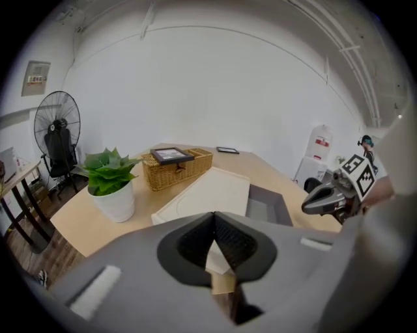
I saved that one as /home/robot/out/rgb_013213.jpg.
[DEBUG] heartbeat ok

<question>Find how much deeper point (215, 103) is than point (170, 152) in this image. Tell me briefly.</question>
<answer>Around 48.8 centimeters, I think.</answer>
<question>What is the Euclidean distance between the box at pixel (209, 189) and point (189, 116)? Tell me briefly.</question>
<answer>About 85.1 centimeters apart.</answer>
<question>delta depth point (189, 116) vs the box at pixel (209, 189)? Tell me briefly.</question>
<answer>Approximately 63.7 centimeters.</answer>
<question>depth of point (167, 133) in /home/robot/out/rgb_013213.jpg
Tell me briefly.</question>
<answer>Approximately 93.0 centimeters.</answer>
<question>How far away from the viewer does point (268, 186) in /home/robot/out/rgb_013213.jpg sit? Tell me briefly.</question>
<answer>The depth is 41.6 centimeters.</answer>
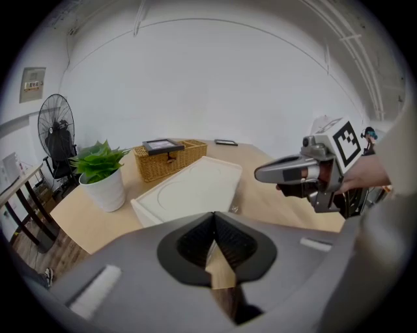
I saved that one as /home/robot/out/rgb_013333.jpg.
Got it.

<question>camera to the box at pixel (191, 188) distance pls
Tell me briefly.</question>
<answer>I'd estimate 19.0 centimeters.</answer>
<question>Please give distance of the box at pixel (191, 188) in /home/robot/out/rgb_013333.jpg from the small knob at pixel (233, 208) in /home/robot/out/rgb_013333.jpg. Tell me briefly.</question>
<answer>They're about 12.5 centimeters apart.</answer>
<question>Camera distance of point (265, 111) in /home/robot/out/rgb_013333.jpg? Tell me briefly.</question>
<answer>About 83.8 centimeters from the camera.</answer>
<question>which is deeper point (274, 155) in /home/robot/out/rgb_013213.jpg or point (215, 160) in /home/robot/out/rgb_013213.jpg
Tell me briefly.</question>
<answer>It would be point (274, 155) in /home/robot/out/rgb_013213.jpg.</answer>
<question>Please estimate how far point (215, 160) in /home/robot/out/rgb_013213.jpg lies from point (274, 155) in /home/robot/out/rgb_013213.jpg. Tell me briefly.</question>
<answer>Looks like 83.5 centimeters.</answer>
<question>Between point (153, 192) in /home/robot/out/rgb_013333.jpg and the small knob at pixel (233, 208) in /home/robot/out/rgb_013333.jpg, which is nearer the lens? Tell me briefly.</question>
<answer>Point (153, 192) in /home/robot/out/rgb_013333.jpg, it seems.</answer>
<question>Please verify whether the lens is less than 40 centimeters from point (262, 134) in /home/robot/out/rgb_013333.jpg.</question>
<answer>no</answer>
